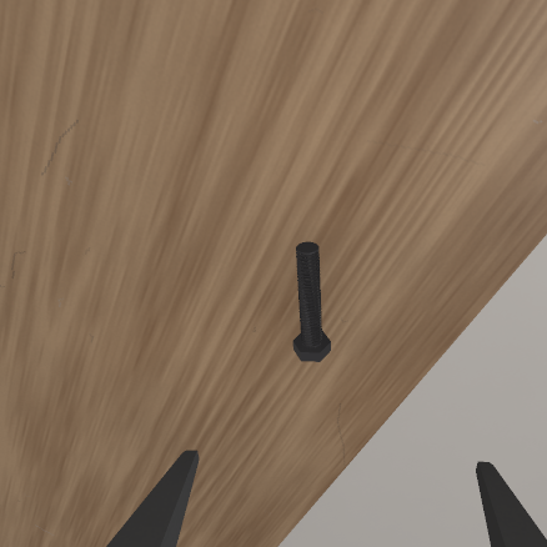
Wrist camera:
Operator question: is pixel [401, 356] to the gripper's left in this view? No
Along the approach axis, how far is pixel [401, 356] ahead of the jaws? 2.7 centimetres in the pointing direction.
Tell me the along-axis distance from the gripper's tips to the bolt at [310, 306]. The bolt at [310, 306] is 2.0 centimetres ahead.
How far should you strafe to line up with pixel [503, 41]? That's 3.2 centimetres to the right.
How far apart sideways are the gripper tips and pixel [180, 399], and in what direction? 5.2 centimetres to the left, roughly.
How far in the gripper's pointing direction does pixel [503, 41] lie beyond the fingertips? About 2.6 centimetres, forward only.
